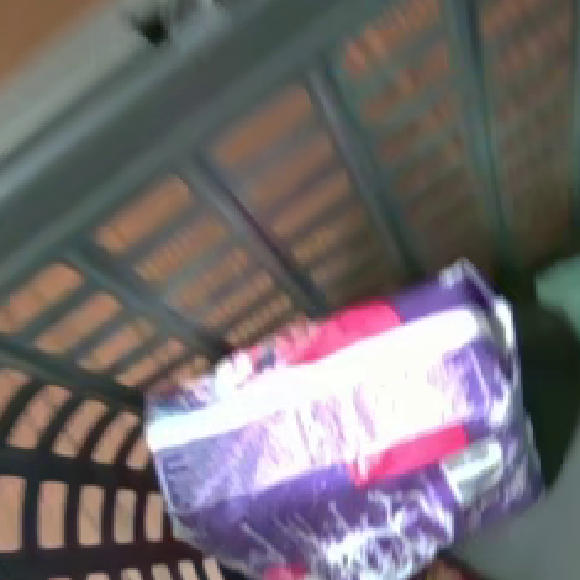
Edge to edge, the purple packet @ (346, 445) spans 4.5 in.
